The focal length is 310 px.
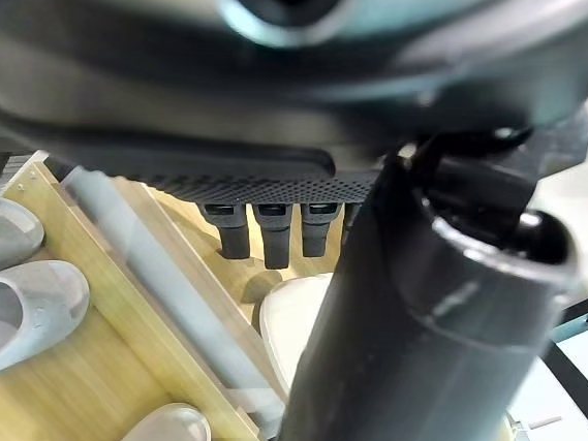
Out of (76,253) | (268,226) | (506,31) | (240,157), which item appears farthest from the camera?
(76,253)

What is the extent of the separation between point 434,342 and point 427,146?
38mm

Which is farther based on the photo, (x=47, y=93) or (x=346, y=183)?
(x=346, y=183)

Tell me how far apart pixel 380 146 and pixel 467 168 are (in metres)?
0.016

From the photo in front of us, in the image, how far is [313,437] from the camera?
0.078m

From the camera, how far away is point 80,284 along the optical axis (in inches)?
12.11

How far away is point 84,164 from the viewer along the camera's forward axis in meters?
0.064

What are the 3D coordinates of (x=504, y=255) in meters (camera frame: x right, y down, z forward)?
(0.035, 0.006, 0.051)

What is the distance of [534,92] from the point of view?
1.95 inches

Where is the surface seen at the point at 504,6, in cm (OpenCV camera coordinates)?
(2.9, -3.0, 4.4)

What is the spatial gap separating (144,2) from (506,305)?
0.072 metres

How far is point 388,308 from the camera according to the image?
6.3 centimetres

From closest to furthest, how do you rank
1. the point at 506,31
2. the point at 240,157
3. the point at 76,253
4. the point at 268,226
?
the point at 506,31
the point at 240,157
the point at 268,226
the point at 76,253

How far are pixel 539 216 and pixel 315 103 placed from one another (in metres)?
0.048

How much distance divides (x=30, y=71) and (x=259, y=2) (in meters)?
0.037

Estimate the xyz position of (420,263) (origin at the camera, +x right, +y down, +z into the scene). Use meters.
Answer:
(0.023, 0.008, 0.056)

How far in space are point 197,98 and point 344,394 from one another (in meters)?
0.070

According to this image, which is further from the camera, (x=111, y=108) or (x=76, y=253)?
(x=76, y=253)

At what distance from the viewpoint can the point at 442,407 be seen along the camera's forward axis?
0.063 meters

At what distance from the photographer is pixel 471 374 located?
0.196 feet

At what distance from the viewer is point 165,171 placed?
0.221 ft

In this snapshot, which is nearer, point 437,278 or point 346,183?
point 437,278

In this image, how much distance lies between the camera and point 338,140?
0.201 feet
